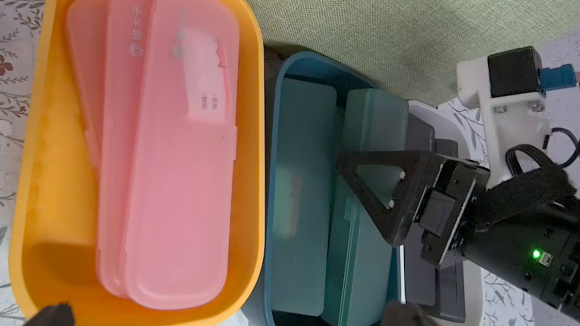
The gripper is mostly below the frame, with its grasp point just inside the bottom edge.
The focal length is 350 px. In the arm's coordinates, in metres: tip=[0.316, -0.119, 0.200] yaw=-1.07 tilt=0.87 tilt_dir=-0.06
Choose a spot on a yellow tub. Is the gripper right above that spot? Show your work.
Yellow tub: pixel (54, 232)
Going straight down, the gripper lands at: (116, 264)
Error right in the picture ≈ -0.032 m
Error up in the picture ≈ 0.017 m
Picture right, in the arm's axes = (cos(yaw), sin(yaw)) = (cos(-1.07), sin(-1.07)) = (0.480, -0.877)
Picture up, in the arm's axes = (-sin(yaw), cos(yaw)) = (0.877, 0.480)
Move = error right × picture right + error up × picture up = -0.032 × (0.480, -0.877) + 0.017 × (0.877, 0.480) = (0.000, 0.036) m
Target = tip + move = (0.316, -0.119) + (0.000, 0.036) = (0.316, -0.083) m
Distance to move = √(0.000² + 0.036²) = 0.036 m
Lined up (within 0.02 m)? 0.036 ≥ 0.02, so no
